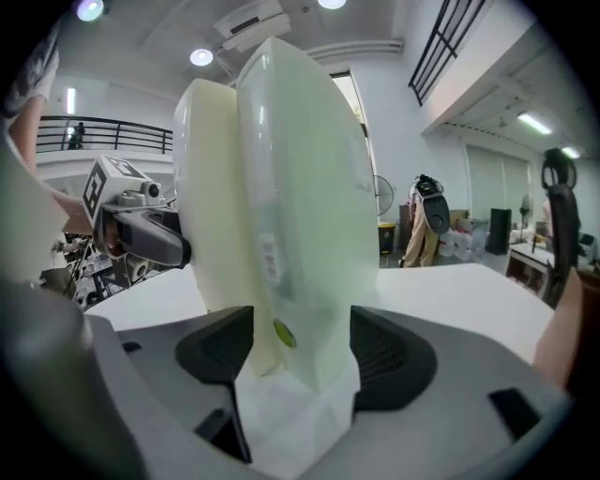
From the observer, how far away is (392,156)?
2315mm

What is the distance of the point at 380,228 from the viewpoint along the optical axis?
215.6cm

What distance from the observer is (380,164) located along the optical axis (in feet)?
8.031

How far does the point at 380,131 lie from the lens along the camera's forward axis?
227.5 centimetres

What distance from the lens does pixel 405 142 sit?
2.137 m

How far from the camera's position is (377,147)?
238.5cm

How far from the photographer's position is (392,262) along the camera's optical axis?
189.3 cm

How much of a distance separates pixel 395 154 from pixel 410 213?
138.1 centimetres

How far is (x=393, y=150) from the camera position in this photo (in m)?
2.277

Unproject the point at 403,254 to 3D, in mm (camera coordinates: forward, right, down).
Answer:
(2095, 1789, 316)

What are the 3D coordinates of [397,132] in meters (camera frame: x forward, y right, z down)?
(2.149, 1.991, -2.118)

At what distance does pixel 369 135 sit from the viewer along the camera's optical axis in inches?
93.84

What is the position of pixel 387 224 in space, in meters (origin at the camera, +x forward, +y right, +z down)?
(2.181, 1.507, -0.200)
